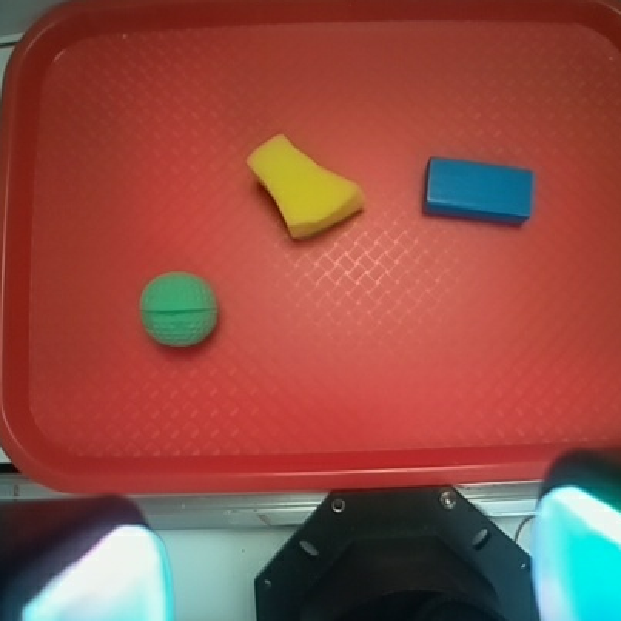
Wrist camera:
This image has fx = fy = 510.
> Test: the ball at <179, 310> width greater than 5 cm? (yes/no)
No
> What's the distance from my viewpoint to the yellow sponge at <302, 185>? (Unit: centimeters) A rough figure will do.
26 cm
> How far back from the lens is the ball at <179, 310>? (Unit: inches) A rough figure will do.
10 in
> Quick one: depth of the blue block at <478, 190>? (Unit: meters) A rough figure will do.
0.28 m
